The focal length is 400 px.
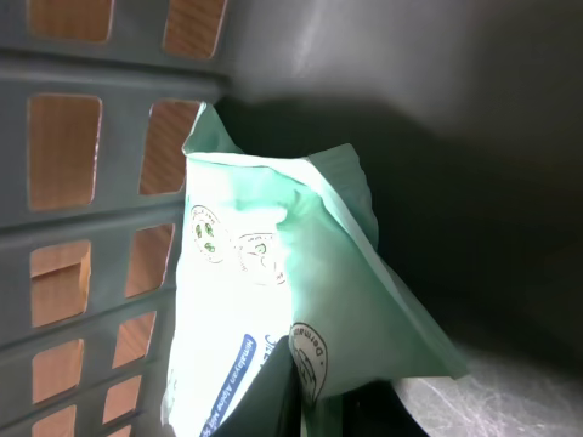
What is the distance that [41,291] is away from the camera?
9.3cm

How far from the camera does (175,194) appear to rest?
0.337ft

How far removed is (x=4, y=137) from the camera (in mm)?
67

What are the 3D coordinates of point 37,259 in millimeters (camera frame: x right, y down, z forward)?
(-54, 9, 87)

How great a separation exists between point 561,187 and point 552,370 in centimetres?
3.6

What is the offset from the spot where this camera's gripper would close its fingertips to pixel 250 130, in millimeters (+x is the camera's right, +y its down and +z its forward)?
(-15, -56, 4)

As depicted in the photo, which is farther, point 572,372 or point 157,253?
point 157,253

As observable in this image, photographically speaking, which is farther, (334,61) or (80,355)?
(80,355)

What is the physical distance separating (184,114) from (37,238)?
4.0cm

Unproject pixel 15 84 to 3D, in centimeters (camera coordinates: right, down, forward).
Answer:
(-4.3, -2.1, 6.3)

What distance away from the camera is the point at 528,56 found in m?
0.06

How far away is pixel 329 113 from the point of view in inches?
3.47

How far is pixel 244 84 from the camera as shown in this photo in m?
0.09

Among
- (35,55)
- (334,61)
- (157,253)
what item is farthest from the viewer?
(157,253)

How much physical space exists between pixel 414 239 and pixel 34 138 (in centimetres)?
7.5

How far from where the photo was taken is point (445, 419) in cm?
8.9

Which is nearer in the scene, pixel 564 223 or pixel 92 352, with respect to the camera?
pixel 564 223

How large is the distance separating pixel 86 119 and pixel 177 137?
0.02 m

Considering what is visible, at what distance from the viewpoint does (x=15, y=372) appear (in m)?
0.10

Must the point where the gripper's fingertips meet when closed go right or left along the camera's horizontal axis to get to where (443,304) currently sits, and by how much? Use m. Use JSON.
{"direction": "right", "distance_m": 0.029}

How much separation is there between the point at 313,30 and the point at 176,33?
0.03 metres

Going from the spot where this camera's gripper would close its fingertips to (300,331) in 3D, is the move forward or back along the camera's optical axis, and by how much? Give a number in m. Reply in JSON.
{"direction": "back", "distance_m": 0.022}

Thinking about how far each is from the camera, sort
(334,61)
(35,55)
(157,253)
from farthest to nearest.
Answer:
(157,253) > (334,61) > (35,55)

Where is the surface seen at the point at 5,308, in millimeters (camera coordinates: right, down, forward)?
(-63, 20, 89)

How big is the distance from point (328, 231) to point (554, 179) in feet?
0.13

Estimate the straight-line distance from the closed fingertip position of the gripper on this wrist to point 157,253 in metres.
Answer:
0.05

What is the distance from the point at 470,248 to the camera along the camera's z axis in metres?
0.08
